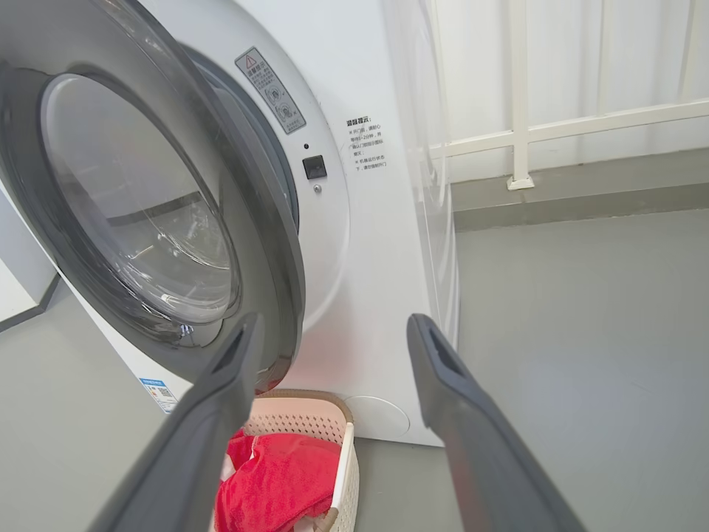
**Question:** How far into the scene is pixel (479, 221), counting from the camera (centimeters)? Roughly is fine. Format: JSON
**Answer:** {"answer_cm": 97}

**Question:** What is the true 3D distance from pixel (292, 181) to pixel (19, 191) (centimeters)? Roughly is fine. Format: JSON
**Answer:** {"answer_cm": 35}

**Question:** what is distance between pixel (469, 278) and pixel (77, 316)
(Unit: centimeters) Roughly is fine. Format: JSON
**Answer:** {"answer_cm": 130}

